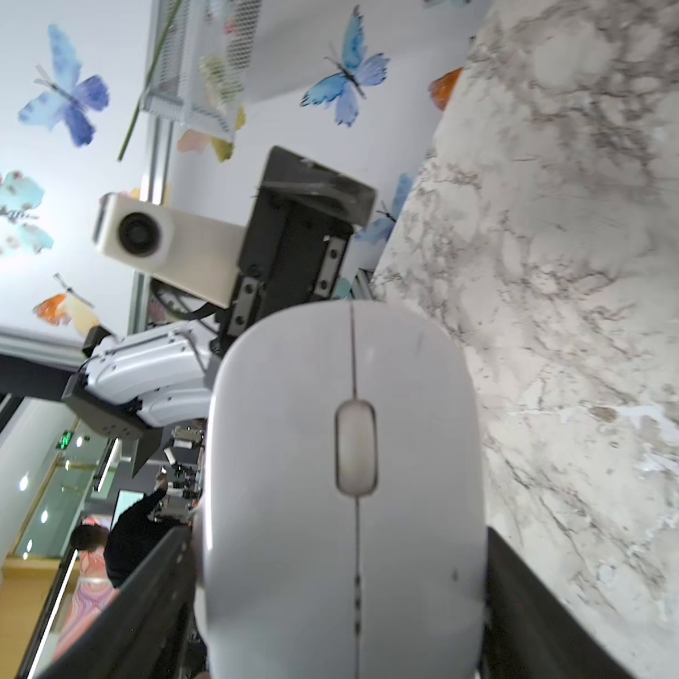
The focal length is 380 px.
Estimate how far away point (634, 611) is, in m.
0.22
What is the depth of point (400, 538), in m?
0.07
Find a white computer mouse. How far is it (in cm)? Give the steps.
Location: (340, 536)
Opposite edges: (205, 490), (482, 490)
Span in pixels = 482 - 205 = 277 px
True span ≈ 5.4 cm
Depth = focal length * true span / span in pixels = 380 * 5.4 / 277 = 7.4 cm
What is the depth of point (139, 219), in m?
0.19
